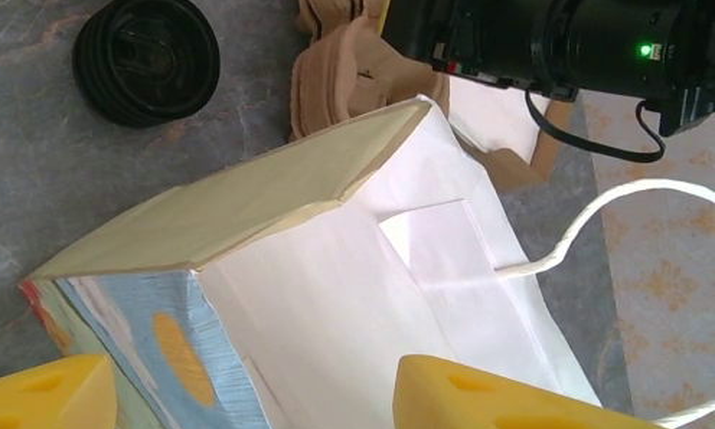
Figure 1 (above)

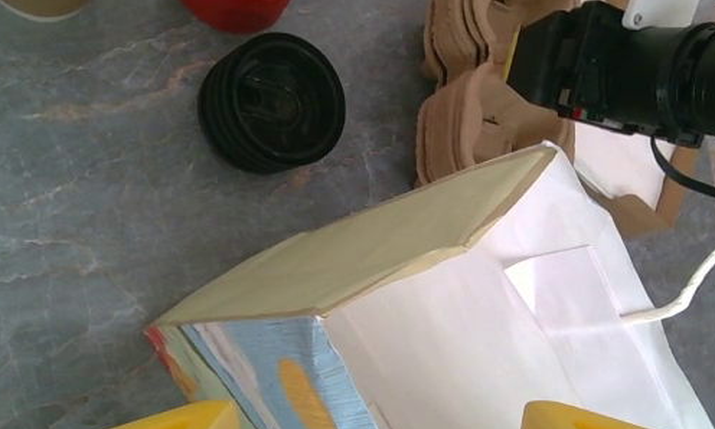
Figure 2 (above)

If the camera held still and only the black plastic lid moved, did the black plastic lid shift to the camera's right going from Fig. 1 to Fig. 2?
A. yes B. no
A
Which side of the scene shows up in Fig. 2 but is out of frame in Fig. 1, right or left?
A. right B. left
B
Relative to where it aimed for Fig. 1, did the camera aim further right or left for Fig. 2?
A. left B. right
A
